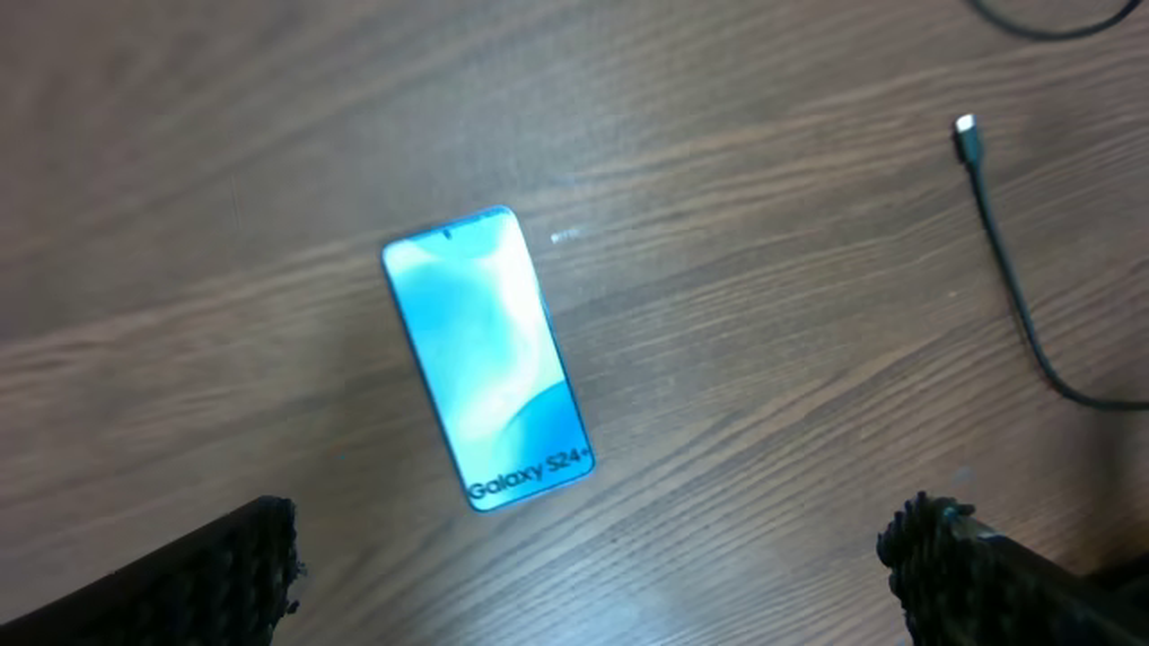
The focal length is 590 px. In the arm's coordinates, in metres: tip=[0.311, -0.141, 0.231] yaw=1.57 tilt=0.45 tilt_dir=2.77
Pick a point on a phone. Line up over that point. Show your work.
Phone: pixel (456, 268)
Going straight down, the gripper lands at: (501, 370)
Gap right in the image: about -0.025 m
Gap up in the image: about 0.055 m
Image right, in the arm's axes = (cos(yaw), sin(yaw)) = (cos(1.57), sin(1.57)) = (0.001, 1.000)
Image up, in the arm's axes = (-sin(yaw), cos(yaw)) = (-1.000, 0.001)
Move = gap right * image right + gap up * image up = -0.025 * (0.001, 1.000) + 0.055 * (-1.000, 0.001) = (-0.055, -0.025) m
New position = tip + move = (0.311, -0.141) + (-0.055, -0.025) = (0.256, -0.166) m
Distance to move = sqrt((-0.055)^2 + (-0.025)^2) = 0.060 m
Lined up before the move (within 0.02 m)? 0.060 >= 0.02, so no
